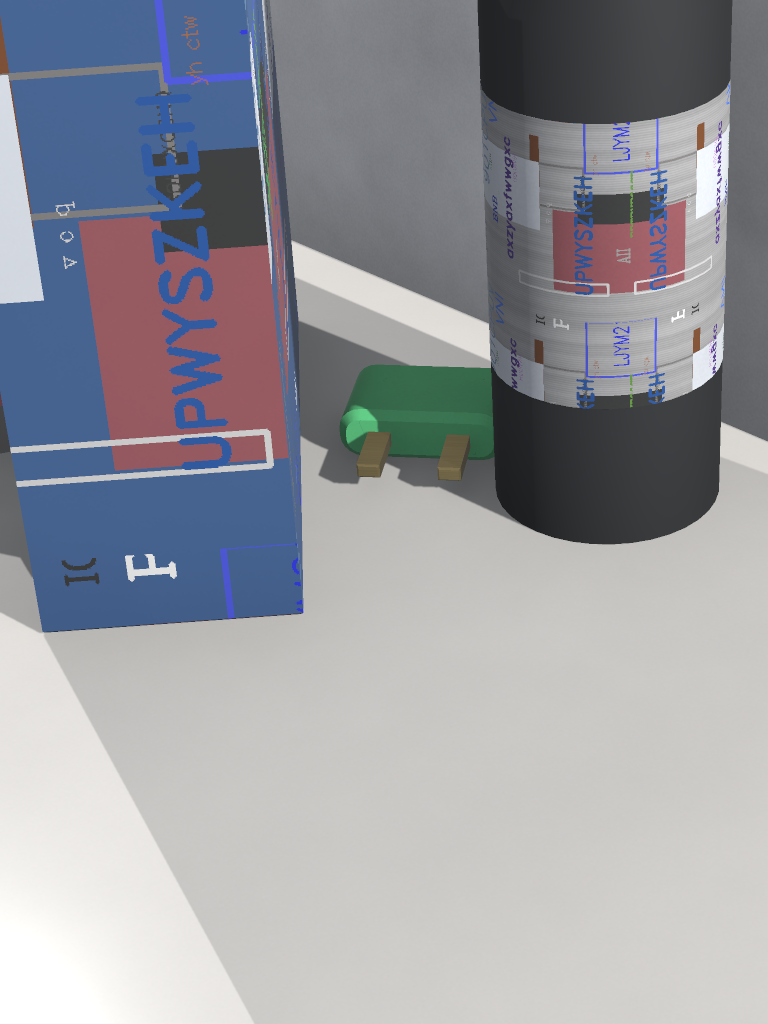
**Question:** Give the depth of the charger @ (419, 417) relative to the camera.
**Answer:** 58.6 centimeters

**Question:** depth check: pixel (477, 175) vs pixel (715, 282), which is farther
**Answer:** pixel (477, 175)

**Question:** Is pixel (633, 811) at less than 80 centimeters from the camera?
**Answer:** yes

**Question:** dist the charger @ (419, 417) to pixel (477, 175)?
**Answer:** 9.2 centimeters

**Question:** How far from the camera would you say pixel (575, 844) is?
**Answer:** 45.4 centimeters

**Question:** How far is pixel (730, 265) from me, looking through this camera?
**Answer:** 57.5 centimeters

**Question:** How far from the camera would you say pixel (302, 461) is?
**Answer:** 59.7 centimeters

